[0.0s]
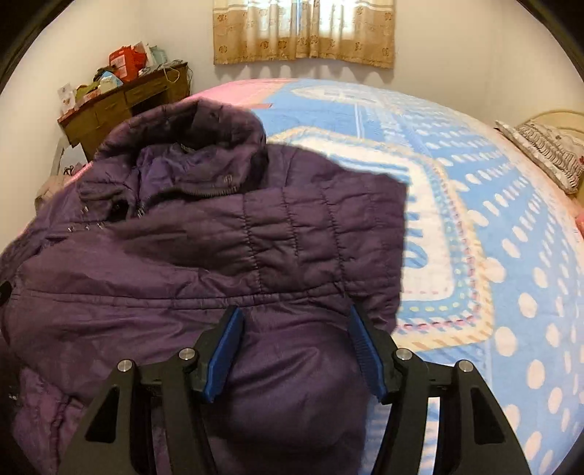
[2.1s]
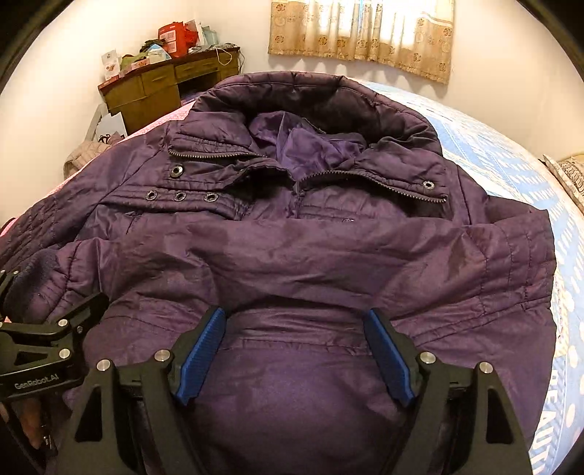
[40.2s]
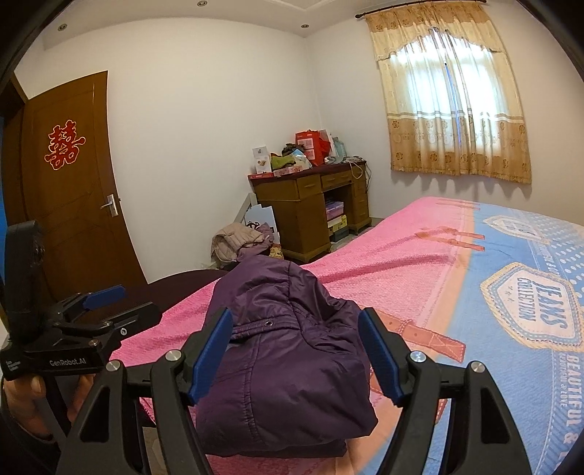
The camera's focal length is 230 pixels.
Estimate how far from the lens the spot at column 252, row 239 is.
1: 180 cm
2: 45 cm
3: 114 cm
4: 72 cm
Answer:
1
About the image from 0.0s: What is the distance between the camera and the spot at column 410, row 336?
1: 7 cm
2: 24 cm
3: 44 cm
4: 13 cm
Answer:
4
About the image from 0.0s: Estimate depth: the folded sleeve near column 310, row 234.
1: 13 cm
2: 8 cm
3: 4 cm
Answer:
1
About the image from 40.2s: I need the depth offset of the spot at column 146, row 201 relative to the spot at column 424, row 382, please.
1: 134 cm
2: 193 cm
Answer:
1
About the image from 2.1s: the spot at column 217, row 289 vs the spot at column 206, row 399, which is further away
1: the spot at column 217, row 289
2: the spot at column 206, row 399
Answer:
1
